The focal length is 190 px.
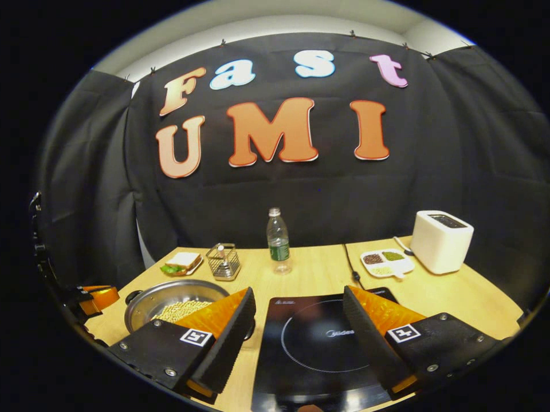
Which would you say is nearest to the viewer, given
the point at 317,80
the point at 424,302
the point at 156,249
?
the point at 424,302

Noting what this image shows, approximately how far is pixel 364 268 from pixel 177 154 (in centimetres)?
95.2

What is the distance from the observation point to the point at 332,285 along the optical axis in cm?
44.6

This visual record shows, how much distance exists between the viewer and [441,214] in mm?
423

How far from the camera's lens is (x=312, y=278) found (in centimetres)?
49.7

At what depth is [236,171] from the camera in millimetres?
753

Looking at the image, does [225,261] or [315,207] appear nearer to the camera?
[225,261]

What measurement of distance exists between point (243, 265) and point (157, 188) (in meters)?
0.680

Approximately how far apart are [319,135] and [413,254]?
63.5 centimetres

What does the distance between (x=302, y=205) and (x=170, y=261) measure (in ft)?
1.936

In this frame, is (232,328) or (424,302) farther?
(424,302)

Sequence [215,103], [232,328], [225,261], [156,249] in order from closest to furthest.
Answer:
[232,328] < [225,261] < [215,103] < [156,249]

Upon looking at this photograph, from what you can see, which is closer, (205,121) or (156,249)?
(205,121)

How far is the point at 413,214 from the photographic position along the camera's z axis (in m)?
0.700

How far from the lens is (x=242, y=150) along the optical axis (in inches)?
28.47

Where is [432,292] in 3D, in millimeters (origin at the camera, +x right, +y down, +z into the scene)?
(398, 256, 280)

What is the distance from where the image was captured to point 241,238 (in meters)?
0.837

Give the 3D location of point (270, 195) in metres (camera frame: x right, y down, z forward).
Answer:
(-0.018, -0.047, 0.765)

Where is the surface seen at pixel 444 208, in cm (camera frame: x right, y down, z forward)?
(89.7, 0.5, 65.5)

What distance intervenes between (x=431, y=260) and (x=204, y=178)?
936 millimetres

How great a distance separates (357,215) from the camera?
0.738 m

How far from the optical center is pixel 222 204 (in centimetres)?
80.2

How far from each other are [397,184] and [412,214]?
19.8 centimetres
